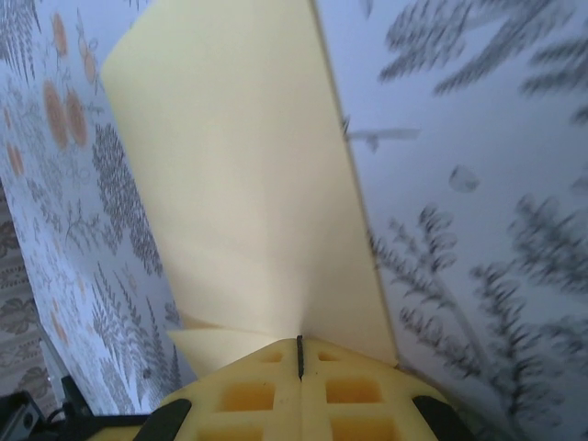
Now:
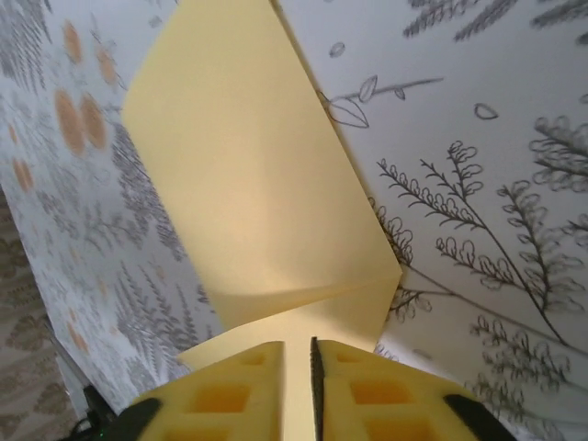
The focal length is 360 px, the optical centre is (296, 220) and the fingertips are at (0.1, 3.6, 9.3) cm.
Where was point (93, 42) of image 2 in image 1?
[77, 37]
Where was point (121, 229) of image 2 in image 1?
[99, 231]
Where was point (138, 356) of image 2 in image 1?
[110, 359]
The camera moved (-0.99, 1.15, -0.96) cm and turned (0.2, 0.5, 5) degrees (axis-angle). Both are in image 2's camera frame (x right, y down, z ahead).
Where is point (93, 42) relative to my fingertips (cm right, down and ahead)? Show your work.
Same point in image 1: (77, 37)
Lens distortion: small
Corrected for the turn = (77, 37) rotated by (-0.2, -0.5, -5) degrees = (58, 58)
Shift in x = 58 - 93 = -35 px
Pixels from centre = 58 - 296 = -238 px
Depth = (focal length · move right - pixels from centre · move ahead) / shift = (360 · (-0.99) - (-238) · (-0.96)) / (-35) = (-356.4 - 228.48) / (-35) = -584.88 / (-35) = 16.7 cm
Right of the camera ≈ -9.6 cm
Down from the camera ≈ -8.4 cm
From the fingertips = (right, down, depth) - fingertips = (-9.6, -8.4, 16.7) - (0.1, 3.6, 9.3) = (-9.7, -12.0, 7.4) cm
Is that point where the fingertips would close? no
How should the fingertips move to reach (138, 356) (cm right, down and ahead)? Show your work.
Same point in image 1: (110, 359)
Lens distortion: small
Corrected for the turn = (110, 359) rotated by (-0.2, -0.5, -5) degrees = (119, 377)
Shift in y = 377 - 356 = 21 px
Pixels from centre = 377 - 220 = 157 px
Depth = (focal length · move down - pixels from centre · move ahead) / shift = (360 · 1.15 - 157 · (-0.96)) / 21 = (414 - (-150.72)) / 21 = 564.72 / 21 = 26.9 cm
Right of the camera ≈ -12.0 cm
Down from the camera ≈ 10.3 cm
From the fingertips = (right, down, depth) - fingertips = (-12.0, 10.3, 26.9) - (0.1, 3.6, 9.3) = (-12.1, 6.7, 17.6) cm
Is that point where the fingertips would close? no
